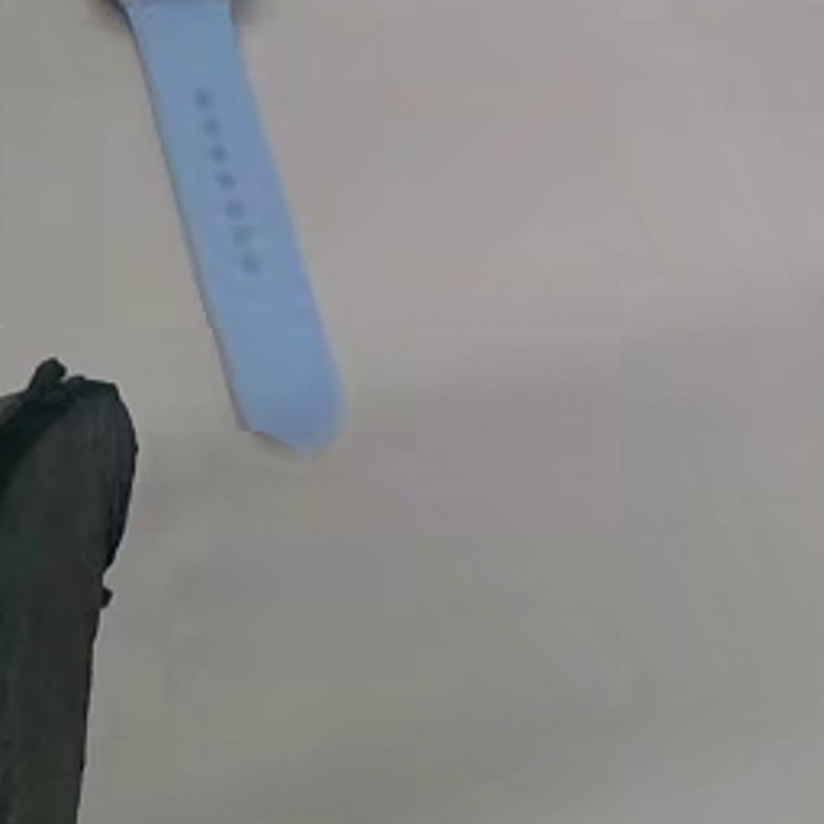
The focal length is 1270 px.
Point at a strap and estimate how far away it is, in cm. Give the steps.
Location: (255, 291)
Opposite edges: (187, 234), (283, 206)
Span in the image = sqrt((283 - 187)**2 + (234 - 206)**2) = 100 px
Physical span ~ 2.0 cm
Depth = focal length * physical span / span in the image = 1270 * 2.0 / 100 = 25.4 cm
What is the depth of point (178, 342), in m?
0.234
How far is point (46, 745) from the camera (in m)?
0.080
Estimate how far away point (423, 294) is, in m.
0.249
